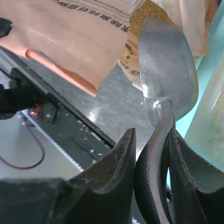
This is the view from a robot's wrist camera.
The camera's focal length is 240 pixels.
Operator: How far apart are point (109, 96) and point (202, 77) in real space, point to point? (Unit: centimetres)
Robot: 30.3 cm.
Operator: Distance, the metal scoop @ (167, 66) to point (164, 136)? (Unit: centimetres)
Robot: 5.7 cm.
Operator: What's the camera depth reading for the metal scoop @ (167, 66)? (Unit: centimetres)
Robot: 16.5 cm.
